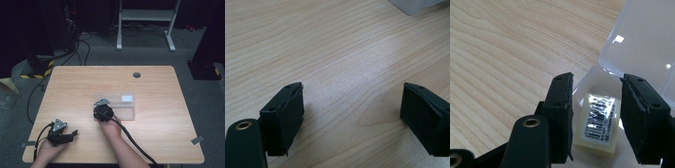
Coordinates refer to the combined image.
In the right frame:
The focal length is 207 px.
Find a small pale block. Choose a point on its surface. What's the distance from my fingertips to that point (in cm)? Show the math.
Where the fingertips would meet: at (597, 96), depth ≈ 11.2 cm
Small pale block: at (598, 124), depth ≈ 9.4 cm
Ahead = object depth − fingertip depth = 9.4 − 11.2 = -1.8 cm
Right of the fingertips ≈ -0.1 cm
Down from the fingertips ≈ 1.2 cm
Total distance = √(ahead² + right² + down²) = √((-1.8)² + (-0.1)² + 1.2²) = 2.2 cm
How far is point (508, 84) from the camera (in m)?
0.145
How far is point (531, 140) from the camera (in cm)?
6.2
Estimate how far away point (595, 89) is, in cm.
14.3
